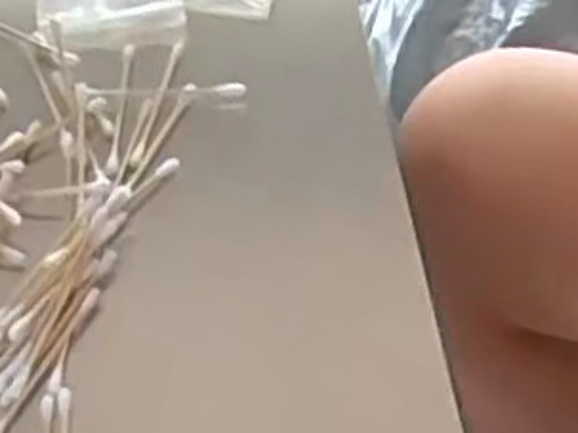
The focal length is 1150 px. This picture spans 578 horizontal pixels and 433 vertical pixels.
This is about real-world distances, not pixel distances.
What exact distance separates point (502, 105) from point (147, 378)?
1.286ft

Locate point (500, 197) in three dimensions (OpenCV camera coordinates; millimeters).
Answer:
(91, -8, 495)

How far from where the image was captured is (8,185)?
45.7 centimetres

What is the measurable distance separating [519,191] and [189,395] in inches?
15.11

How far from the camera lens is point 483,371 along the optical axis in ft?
1.821

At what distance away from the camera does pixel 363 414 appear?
0.798 meters

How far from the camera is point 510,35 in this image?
1047 mm

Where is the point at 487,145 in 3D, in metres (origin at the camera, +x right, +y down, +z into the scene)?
(0.085, -0.030, 0.497)

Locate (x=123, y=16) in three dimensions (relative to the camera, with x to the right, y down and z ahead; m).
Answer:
(-0.074, -0.089, 0.516)

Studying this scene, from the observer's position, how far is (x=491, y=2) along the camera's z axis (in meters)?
1.129

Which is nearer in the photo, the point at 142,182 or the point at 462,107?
the point at 142,182

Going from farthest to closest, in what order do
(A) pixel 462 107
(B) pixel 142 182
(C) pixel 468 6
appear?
(C) pixel 468 6, (A) pixel 462 107, (B) pixel 142 182

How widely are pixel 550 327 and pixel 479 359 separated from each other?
1.62 inches

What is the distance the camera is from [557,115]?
499 millimetres

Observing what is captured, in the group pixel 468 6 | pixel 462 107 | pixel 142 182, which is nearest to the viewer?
pixel 142 182

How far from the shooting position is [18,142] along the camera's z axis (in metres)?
0.472

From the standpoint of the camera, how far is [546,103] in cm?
50.1

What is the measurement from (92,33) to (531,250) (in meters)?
0.216

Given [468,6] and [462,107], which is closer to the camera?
[462,107]

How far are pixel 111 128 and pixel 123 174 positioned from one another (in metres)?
0.027

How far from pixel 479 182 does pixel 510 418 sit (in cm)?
13.5

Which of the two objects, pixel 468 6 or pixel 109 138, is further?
pixel 468 6

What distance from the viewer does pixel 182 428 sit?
817mm
